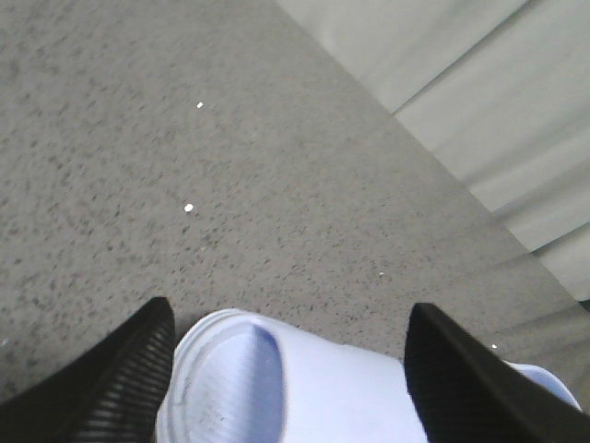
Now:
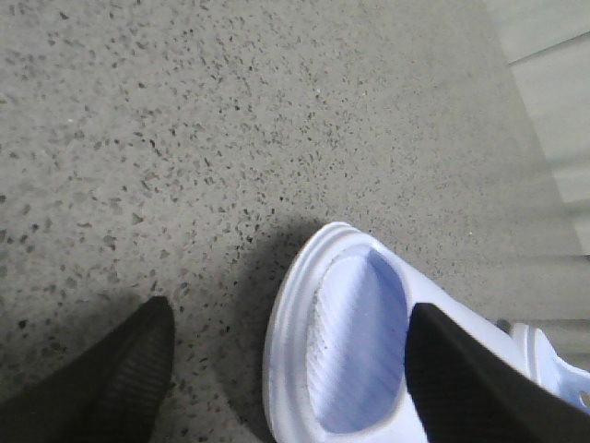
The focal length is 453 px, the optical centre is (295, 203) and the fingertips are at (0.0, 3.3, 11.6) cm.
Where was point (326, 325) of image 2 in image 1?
[219, 400]
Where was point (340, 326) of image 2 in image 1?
[238, 396]
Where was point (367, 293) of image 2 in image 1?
[264, 360]
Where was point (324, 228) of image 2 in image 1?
[200, 321]
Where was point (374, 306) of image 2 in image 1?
[276, 370]
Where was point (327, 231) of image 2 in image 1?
[202, 323]
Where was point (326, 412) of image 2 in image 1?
out of view
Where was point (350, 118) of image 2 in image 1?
[227, 218]
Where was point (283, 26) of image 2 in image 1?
[143, 169]
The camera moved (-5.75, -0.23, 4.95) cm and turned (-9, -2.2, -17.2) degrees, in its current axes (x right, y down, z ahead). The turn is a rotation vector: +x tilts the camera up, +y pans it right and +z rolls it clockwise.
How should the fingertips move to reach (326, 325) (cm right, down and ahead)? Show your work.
Same point in image 1: (219, 400)
Lens distortion: small
With the camera's turn undone = (219, 400) rotated by (9, 2.2, 17.2) degrees = (198, 294)
Parallax in x = 198 - 326 = -128 px
Pixels from centre = 198 - 295 = -97 px
Depth = (focal length × move right - pixels from centre × move ahead) / parallax = (453 × (-5.75) - (-97) × 4.95) / (-128) = (-2604.75 - (-480.15)) / (-128) = -2124.6 / (-128) = 16.6 cm
Right of the camera = (x - centre x) × depth / focal length = (326 - 295) × 16.6 / 453 = 1.1 cm
Down from the camera = (y - centre y) × depth / focal length = (325 - 203) × 16.6 / 453 = 4.5 cm
From the fingertips = (right, down, depth) - fingertips = (1.1, 4.5, 16.6) - (0.0, 3.3, 11.6) = (1.1, 1.2, 5.0) cm
Would closing now pinch that exact spot? no
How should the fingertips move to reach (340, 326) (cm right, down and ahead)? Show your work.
Same point in image 1: (238, 396)
Lens distortion: small
With the camera's turn undone = (238, 396) rotated by (9, 2.2, 17.2) degrees = (216, 296)
Parallax in x = 216 - 340 = -124 px
Pixels from centre = 216 - 295 = -79 px
Depth = (focal length × move right - pixels from centre × move ahead) / parallax = (453 × (-5.75) - (-79) × 4.95) / (-124) = (-2604.75 - (-391.05)) / (-124) = -2213.7 / (-124) = 17.9 cm
Right of the camera = (x - centre x) × depth / focal length = (340 - 295) × 17.9 / 453 = 1.8 cm
Down from the camera = (y - centre y) × depth / focal length = (326 - 203) × 17.9 / 453 = 4.9 cm
From the fingertips = (right, down, depth) - fingertips = (1.8, 4.9, 17.9) - (0.0, 3.3, 11.6) = (1.8, 1.6, 6.3) cm
Would closing now pinch that exact spot? no
